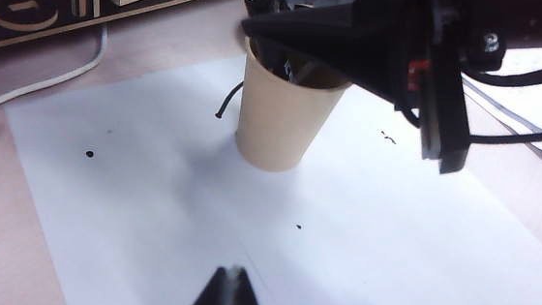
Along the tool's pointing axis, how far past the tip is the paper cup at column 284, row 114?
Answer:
~17.3 cm
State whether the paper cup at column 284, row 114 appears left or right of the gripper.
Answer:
Right
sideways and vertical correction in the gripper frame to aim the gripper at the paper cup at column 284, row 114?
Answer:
1.2 cm right, 5.8 cm down
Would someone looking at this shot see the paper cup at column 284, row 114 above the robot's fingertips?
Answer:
Yes
